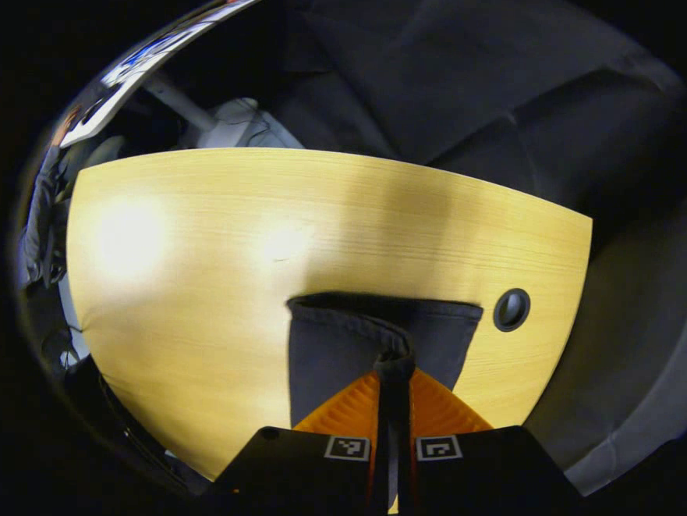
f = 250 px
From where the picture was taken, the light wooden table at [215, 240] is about 8.7 inches away.
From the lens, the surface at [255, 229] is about 8.7 inches away.
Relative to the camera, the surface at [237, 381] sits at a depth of 9.4 inches.
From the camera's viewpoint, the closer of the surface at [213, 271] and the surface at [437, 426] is the surface at [437, 426].
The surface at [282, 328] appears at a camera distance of 9.1 inches.
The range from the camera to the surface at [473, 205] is 8.5 inches.
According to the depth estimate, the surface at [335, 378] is 8.7 inches from the camera.
